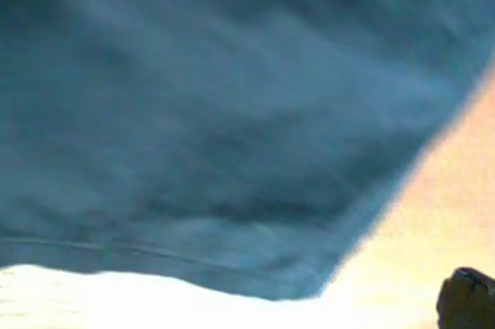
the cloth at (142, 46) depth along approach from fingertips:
10.1 cm
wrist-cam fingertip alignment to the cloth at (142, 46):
2.5 cm to the left and 1.8 cm up
